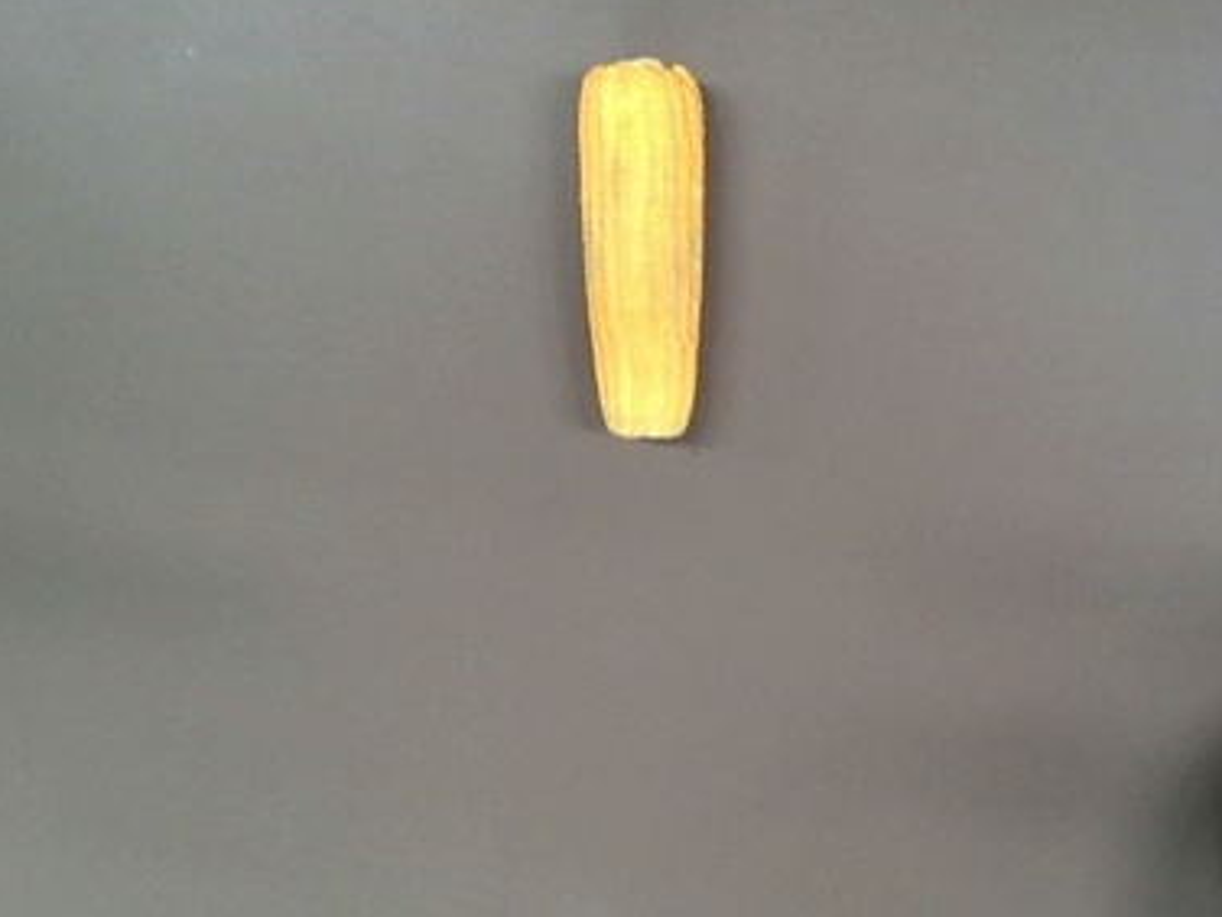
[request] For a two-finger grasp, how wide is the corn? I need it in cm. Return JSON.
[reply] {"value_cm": 4.6}
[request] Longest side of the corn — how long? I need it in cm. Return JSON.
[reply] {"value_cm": 15.2}
